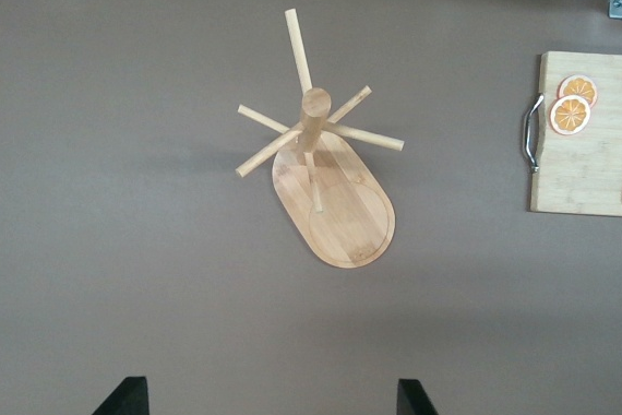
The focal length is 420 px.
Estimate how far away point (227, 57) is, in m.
0.624
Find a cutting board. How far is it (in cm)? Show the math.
Location: (581, 178)
Opposite edges: (587, 213), (596, 55)
Size in the image = sqrt((596 - 587)^2 + (213 - 55)^2) = 158 px
Actual size ≈ 23.5 cm
Depth = focal length * actual size / size in the image = 420 * 23.5 / 158 = 62.5 cm
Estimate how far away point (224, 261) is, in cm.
63.7
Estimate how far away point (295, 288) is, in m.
0.642
